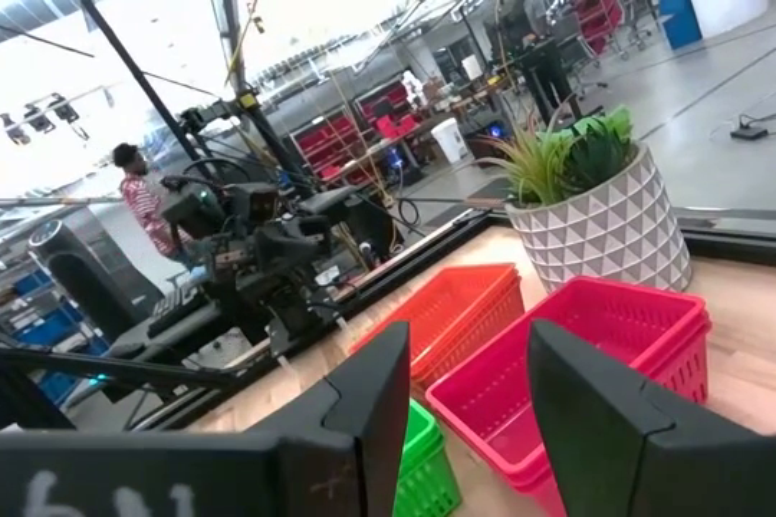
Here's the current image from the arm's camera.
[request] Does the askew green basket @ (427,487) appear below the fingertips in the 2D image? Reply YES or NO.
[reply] YES
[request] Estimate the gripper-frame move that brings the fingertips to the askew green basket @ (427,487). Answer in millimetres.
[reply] Left by 7 millimetres, down by 185 millimetres and forward by 132 millimetres
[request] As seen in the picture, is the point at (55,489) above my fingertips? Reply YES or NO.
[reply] NO
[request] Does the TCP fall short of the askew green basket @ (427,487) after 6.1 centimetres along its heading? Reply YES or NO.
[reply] YES
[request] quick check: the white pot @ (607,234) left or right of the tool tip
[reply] Right
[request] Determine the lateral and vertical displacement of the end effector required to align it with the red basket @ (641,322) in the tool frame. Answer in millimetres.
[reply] Right by 142 millimetres and down by 97 millimetres
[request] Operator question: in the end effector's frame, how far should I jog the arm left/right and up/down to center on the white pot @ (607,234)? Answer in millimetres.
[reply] Right by 141 millimetres and down by 58 millimetres
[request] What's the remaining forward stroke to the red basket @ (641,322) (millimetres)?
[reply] 190 millimetres
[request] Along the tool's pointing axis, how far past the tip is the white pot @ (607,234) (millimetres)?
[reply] 268 millimetres
